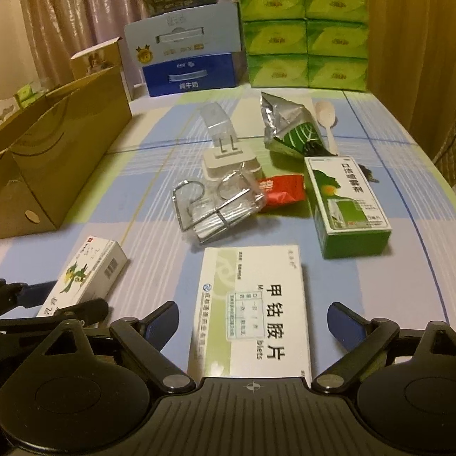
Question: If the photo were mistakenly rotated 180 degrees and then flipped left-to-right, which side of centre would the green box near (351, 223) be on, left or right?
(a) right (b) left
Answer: a

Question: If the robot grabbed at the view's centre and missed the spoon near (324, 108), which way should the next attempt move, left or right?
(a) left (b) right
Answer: b

